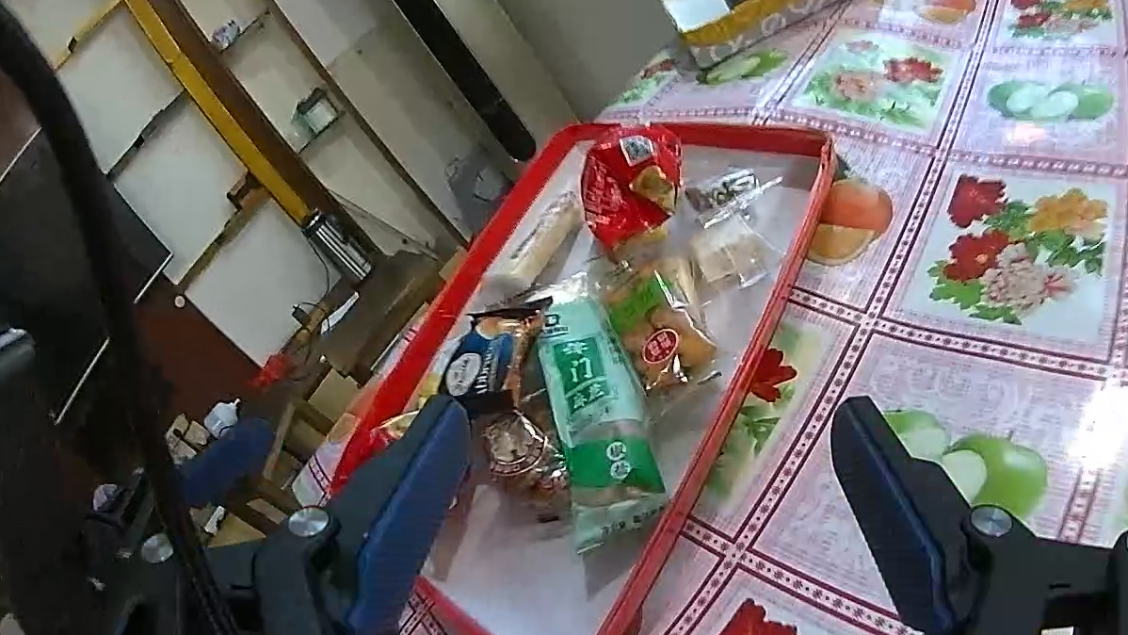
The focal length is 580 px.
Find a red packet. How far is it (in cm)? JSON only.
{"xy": [633, 174], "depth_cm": 29.2}
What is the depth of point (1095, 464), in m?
0.156
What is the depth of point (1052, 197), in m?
0.248
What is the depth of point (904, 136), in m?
0.327
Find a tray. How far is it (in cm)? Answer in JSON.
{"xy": [491, 557], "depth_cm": 24.3}
